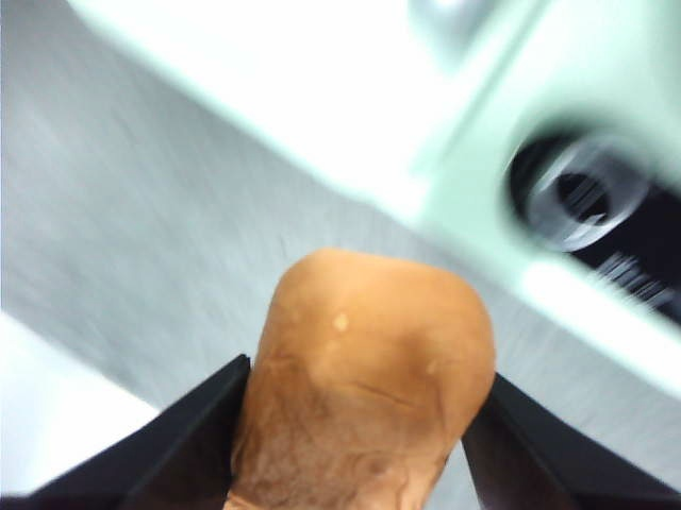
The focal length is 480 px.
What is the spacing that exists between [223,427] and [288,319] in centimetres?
2.7

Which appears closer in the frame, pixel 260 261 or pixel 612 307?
pixel 612 307

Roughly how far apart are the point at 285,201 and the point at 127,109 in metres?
0.101

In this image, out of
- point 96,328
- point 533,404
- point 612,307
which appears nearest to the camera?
point 533,404

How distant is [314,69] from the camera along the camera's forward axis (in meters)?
0.159

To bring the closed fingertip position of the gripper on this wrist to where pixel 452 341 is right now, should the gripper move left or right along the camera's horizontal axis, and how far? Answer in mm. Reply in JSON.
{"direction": "right", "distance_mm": 17}

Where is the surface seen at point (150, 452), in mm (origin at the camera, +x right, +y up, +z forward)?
(-32, -32, 78)

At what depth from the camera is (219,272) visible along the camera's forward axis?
28.5 cm

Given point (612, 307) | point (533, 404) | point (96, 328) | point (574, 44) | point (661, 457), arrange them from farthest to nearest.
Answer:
point (96, 328) → point (661, 457) → point (612, 307) → point (574, 44) → point (533, 404)

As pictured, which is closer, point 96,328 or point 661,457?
point 661,457

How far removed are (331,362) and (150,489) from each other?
3.4 cm

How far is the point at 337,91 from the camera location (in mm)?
161

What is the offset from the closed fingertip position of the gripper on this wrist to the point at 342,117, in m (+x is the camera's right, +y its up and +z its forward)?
(-0.003, 0.076, 0.041)

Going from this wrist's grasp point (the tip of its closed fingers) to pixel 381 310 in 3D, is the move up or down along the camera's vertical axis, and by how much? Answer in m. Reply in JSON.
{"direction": "up", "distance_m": 0.019}

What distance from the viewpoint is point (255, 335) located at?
0.292 meters

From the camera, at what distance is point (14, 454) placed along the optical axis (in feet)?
1.148

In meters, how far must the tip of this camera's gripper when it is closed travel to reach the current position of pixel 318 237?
0.152

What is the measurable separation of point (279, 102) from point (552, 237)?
0.112m

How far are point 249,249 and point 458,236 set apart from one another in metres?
0.130

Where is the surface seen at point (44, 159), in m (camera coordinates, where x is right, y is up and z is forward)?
(-0.180, 0.056, 0.285)

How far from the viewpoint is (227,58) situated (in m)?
0.165

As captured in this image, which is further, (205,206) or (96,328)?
(96,328)

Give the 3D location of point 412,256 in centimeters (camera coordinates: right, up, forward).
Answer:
(3.5, -0.2, 26.4)

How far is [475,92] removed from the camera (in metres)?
0.181

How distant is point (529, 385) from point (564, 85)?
167mm

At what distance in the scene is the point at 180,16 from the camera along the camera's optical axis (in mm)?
165

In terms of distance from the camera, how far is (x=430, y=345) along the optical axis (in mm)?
84
